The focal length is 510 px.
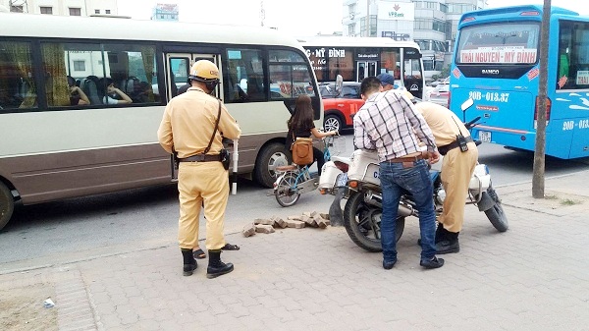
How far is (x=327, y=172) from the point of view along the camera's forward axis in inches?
213

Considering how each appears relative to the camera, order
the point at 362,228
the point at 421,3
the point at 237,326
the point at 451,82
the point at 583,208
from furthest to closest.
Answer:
1. the point at 421,3
2. the point at 451,82
3. the point at 583,208
4. the point at 362,228
5. the point at 237,326

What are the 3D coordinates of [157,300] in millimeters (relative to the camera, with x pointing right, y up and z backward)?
(-1093, -1073, -4043)

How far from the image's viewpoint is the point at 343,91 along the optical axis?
15.7 m

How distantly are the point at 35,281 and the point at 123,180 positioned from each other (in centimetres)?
257

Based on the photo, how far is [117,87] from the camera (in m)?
6.89

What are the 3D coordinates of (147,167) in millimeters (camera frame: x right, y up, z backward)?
(-2065, -28, -7129)

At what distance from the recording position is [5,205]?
6223 millimetres

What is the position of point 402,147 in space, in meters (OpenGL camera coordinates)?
(0.93, 0.15, -4.33)

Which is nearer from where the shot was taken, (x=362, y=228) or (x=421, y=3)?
(x=362, y=228)

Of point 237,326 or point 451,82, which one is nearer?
point 237,326

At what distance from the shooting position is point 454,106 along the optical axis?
1058 cm

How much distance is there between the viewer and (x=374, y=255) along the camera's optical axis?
196 inches

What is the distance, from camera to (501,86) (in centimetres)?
944

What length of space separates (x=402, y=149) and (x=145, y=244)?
10.1 ft

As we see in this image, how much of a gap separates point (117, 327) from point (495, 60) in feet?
27.7

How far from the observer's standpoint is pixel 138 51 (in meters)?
7.04

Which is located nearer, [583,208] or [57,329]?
[57,329]

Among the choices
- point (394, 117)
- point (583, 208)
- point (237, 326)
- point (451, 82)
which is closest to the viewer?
point (237, 326)

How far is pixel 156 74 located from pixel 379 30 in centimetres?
7053

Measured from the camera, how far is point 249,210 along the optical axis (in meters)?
7.12

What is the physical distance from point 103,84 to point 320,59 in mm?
12212

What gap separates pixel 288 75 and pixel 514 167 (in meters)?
5.05
